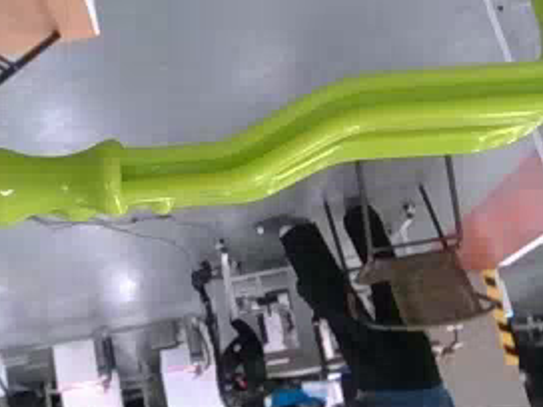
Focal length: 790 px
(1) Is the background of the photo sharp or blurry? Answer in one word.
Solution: Blurry
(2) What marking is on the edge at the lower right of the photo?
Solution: Black and yellow stripes
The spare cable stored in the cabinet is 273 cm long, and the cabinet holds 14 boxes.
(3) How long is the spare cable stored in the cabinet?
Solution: 273 cm
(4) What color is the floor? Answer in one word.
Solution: Gray
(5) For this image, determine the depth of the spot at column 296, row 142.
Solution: 15.0 cm.
